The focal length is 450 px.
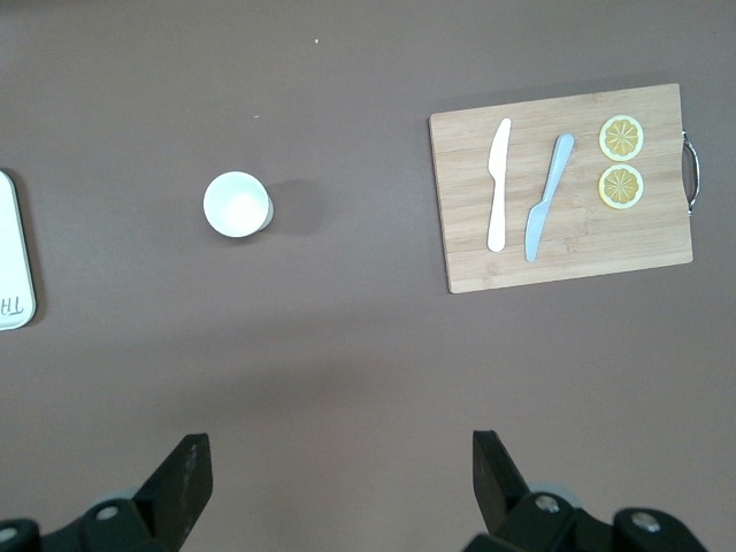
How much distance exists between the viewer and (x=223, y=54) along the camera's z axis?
1.927ft

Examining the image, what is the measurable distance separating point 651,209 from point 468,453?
1.356ft

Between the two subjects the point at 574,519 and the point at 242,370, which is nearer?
the point at 574,519

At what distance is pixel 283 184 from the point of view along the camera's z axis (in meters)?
0.600

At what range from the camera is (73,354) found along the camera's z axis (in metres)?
0.614

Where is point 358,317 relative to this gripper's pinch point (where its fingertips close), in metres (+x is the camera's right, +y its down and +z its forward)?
(-0.006, -0.005, 0.447)

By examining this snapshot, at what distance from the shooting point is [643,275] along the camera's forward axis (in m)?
0.605

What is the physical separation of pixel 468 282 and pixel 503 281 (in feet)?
0.151

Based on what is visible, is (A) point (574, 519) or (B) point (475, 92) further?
(B) point (475, 92)

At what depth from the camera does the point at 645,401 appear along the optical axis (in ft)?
2.023

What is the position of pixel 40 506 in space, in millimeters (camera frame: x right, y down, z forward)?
(-469, 326, 628)

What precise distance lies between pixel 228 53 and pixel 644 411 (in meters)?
0.751

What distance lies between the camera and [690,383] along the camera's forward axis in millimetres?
614

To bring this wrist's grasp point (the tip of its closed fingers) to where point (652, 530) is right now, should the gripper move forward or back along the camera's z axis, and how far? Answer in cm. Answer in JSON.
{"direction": "back", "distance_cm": 7.3}

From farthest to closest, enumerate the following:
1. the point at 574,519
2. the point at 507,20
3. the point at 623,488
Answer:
the point at 623,488
the point at 507,20
the point at 574,519

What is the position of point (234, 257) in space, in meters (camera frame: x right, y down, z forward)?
(-0.186, -0.028, 0.606)

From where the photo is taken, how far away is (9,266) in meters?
0.603

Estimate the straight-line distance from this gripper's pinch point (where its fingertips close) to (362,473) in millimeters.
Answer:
509

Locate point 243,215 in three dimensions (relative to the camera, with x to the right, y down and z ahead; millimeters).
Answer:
(-161, -78, 561)

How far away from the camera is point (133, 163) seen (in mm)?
597

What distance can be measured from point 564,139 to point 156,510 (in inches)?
23.76

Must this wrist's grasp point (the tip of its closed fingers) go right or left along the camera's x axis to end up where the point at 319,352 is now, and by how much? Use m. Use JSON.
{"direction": "left", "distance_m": 0.060}

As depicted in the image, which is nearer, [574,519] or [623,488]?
[574,519]

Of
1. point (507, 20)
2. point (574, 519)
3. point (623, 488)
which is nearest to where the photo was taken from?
point (574, 519)

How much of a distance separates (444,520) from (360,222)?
43.7 cm

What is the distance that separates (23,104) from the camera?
0.591 meters

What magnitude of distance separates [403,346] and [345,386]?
0.320ft
